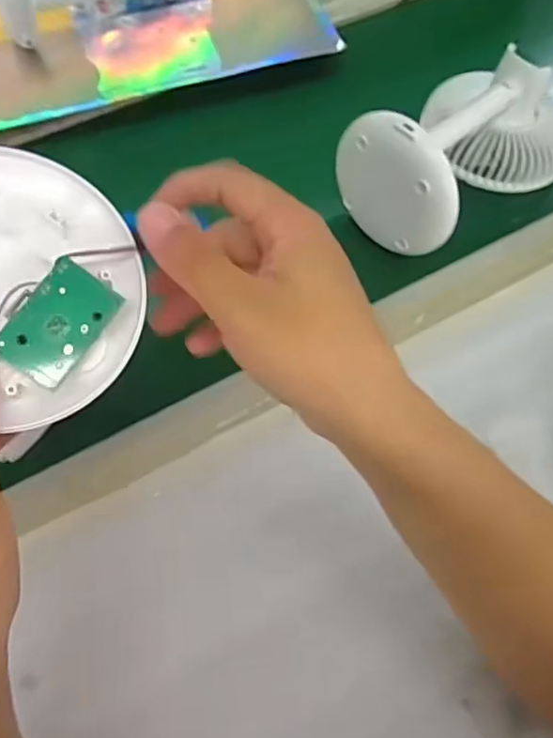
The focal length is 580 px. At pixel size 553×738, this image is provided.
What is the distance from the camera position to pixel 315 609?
0.383 metres

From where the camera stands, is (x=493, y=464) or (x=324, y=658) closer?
(x=493, y=464)

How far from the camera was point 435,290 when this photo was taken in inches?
17.84

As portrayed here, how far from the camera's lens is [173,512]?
0.397m

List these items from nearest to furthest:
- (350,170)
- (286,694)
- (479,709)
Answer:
(479,709)
(286,694)
(350,170)

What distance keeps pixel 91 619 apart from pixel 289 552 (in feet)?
0.436

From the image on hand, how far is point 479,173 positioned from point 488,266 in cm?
8.7

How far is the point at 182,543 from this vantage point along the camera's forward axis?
0.394 m

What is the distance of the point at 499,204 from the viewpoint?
0.500 m

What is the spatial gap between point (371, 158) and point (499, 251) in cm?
13.3

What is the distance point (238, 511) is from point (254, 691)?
0.113 meters

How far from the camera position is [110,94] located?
20.95 inches

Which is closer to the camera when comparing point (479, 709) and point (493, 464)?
point (493, 464)

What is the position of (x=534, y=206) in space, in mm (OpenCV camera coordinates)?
(226, -143, 509)

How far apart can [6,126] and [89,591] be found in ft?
1.341

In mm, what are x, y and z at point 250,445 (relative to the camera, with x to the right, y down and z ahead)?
(-18, 54, 407)

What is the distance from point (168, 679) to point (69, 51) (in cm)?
55.4

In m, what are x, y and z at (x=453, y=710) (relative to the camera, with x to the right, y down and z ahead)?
(0.103, 0.200, 0.337)

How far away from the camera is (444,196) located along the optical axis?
0.405m

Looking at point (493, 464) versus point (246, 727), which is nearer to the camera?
point (493, 464)

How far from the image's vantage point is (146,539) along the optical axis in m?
0.389

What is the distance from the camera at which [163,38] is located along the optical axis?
0.572 meters

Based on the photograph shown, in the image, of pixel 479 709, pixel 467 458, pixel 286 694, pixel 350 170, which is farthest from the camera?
pixel 350 170
